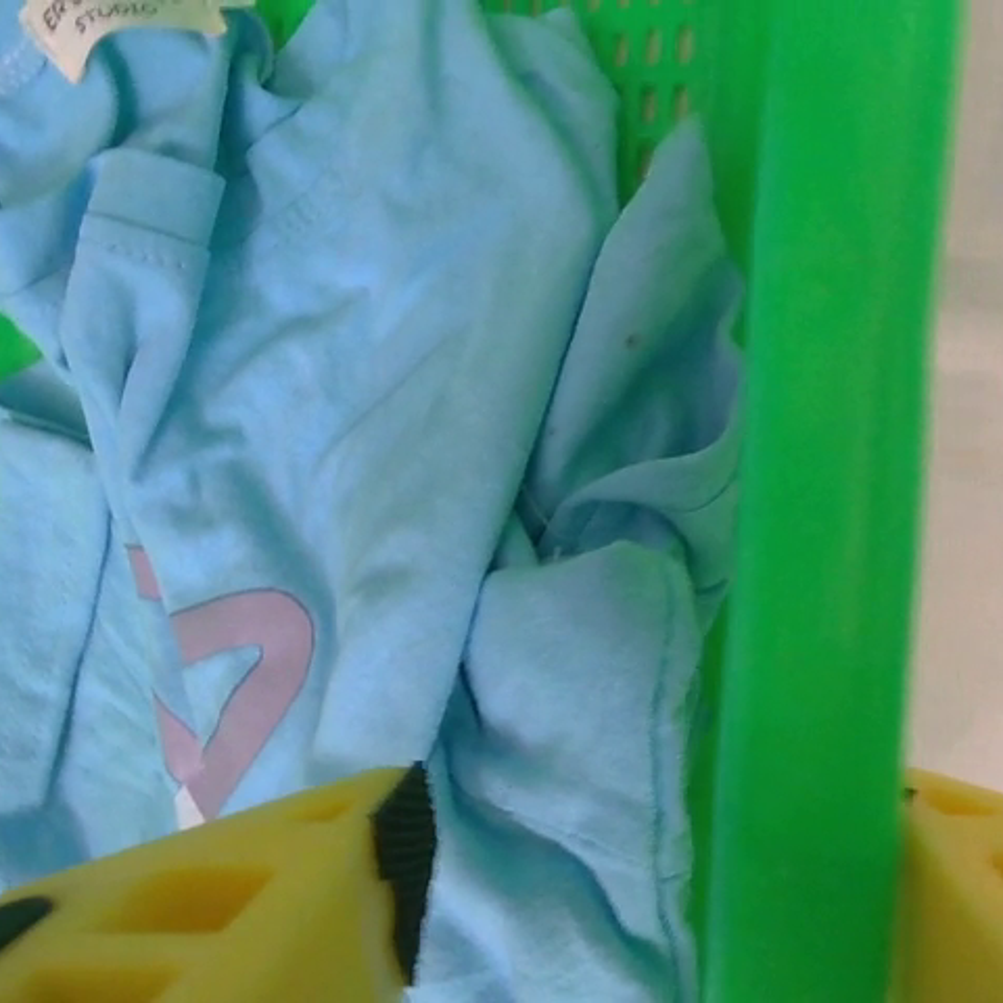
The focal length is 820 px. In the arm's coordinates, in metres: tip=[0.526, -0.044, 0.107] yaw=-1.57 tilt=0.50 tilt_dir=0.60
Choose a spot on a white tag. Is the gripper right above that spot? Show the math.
White tag: pixel (80, 32)
Spot straight below the gripper: (698, 719)
Offset right in the picture ~ -0.125 m
Offset up in the picture ~ 0.126 m
Picture right, in the arm's axes = (cos(yaw), sin(yaw)) = (cos(-1.57), sin(-1.57)) = (0.001, -1.000)
Picture up, in the arm's axes = (-sin(yaw), cos(yaw)) = (1.000, 0.001)
Move = offset right * picture right + offset up * picture up = -0.125 * (0.001, -1.000) + 0.126 * (1.000, 0.001) = (0.126, 0.125) m
New position = tip + move = (0.526, -0.044) + (0.126, 0.125) = (0.652, 0.081) m
Distance to move = sqrt(0.126**2 + 0.125**2) = 0.177 m
Lined up (within 0.02 m)? 0.177 >= 0.02, so no
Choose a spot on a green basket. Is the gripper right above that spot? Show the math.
Green basket: pixel (822, 95)
Spot straight below the gripper: (698, 719)
Offset right in the picture ~ 0.022 m
Offset up in the picture ~ 0.071 m
Picture right, in the arm's axes = (cos(yaw), sin(yaw)) = (cos(-1.57), sin(-1.57)) = (0.001, -1.000)
Picture up, in the arm's axes = (-sin(yaw), cos(yaw)) = (1.000, 0.001)
Move = offset right * picture right + offset up * picture up = 0.022 * (0.001, -1.000) + 0.071 * (1.000, 0.001) = (0.071, -0.022) m
New position = tip + move = (0.526, -0.044) + (0.071, -0.022) = (0.597, -0.066) m
Distance to move = sqrt(0.071**2 + (-0.022)**2) = 0.074 m
Lined up (within 0.02 m)? 0.074 >= 0.02, so no
